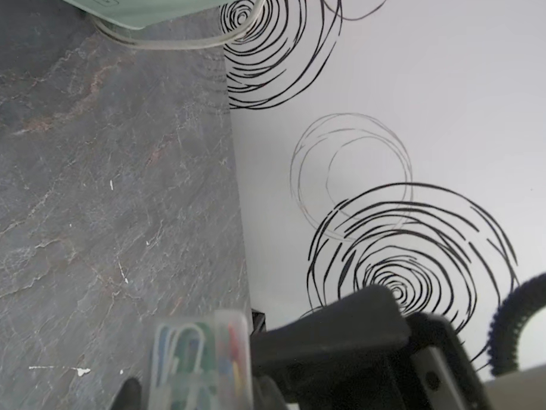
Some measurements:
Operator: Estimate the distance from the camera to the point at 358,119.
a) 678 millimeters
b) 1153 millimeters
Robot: a
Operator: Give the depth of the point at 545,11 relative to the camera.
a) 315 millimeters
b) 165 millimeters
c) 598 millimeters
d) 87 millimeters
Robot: c
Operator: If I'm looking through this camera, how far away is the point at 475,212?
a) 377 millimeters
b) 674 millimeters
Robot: b
